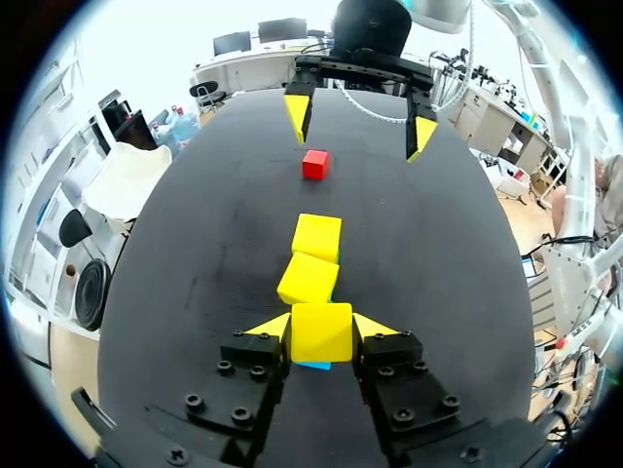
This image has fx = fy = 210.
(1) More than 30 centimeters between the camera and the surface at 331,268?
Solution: no
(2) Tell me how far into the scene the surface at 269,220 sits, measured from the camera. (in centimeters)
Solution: roughly 25.7 centimeters
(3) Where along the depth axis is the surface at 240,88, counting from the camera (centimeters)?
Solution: roughly 242.8 centimeters
